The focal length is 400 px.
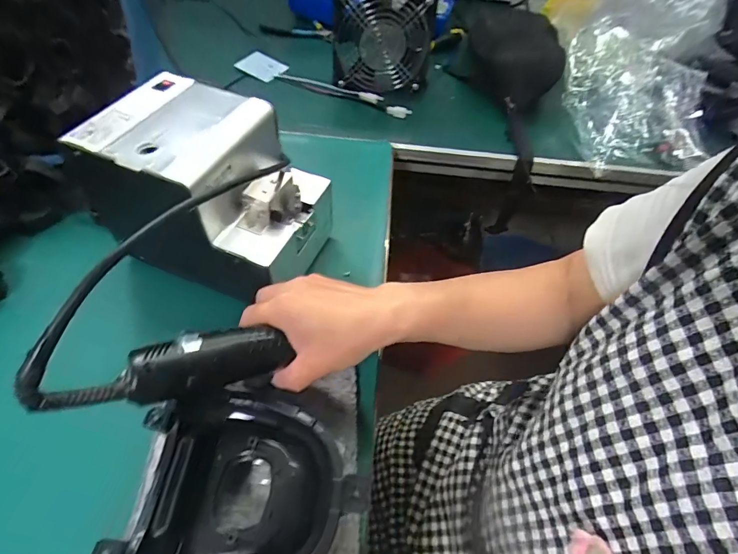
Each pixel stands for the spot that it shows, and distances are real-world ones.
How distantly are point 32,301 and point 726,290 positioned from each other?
551 mm

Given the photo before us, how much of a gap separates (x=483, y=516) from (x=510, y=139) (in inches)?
20.20

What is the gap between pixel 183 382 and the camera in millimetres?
255

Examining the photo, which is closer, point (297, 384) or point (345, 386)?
point (297, 384)

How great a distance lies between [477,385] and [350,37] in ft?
1.827

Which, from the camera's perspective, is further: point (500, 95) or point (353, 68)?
point (500, 95)

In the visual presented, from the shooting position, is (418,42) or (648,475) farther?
(418,42)

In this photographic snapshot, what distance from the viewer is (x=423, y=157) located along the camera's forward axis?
23.33 inches

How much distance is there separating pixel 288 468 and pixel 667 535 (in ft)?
0.720

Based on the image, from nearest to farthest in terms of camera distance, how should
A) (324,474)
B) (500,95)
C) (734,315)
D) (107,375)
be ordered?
(734,315) → (324,474) → (107,375) → (500,95)

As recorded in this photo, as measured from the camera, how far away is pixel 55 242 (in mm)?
432

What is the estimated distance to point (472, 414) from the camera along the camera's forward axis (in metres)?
0.496

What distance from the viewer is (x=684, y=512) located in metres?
0.188

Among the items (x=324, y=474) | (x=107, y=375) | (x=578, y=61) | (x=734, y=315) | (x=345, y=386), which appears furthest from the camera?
(x=578, y=61)

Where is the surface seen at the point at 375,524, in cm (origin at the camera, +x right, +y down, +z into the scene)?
(0.9, 32.0, 51.6)

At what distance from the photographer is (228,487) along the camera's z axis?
0.275 m

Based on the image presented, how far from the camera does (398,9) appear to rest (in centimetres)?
56.2

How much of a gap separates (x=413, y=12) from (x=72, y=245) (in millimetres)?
534

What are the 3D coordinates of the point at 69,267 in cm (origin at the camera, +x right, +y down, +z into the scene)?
(-31.6, -1.0, 42.1)

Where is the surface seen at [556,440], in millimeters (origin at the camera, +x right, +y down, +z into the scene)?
(128, 111, 273)

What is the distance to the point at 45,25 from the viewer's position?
0.461 meters

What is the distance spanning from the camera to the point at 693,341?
0.207m

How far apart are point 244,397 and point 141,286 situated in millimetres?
203
